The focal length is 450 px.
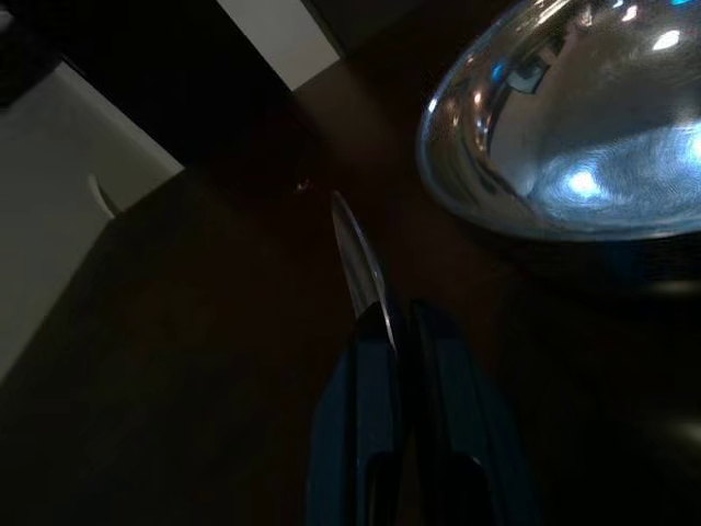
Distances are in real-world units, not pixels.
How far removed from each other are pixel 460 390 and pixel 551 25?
0.592 ft

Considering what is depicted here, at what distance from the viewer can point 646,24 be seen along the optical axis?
189mm

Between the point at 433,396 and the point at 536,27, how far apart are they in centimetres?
18.1

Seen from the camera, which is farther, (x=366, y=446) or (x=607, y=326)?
(x=607, y=326)

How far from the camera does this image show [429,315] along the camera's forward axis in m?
0.09

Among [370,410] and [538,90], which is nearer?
[370,410]

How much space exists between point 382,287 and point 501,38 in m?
0.15

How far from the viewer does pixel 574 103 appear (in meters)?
0.20

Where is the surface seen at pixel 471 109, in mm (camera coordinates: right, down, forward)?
(52, -65, 193)

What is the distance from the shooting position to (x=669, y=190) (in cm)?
16.3

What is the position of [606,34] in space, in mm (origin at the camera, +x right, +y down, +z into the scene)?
(108, -95, 188)

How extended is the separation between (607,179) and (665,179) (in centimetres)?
1.9

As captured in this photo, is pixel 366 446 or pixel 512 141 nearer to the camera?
pixel 366 446

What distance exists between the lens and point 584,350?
0.537 feet

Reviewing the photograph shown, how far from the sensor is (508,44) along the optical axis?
19.6 centimetres

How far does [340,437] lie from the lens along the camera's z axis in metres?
0.07

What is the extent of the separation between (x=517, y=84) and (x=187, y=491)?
0.847 feet

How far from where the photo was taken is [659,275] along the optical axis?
0.11m

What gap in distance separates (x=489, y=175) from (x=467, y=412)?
0.425 feet

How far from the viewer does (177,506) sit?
0.745 feet

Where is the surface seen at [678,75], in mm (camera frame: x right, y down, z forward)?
(137, -77, 186)
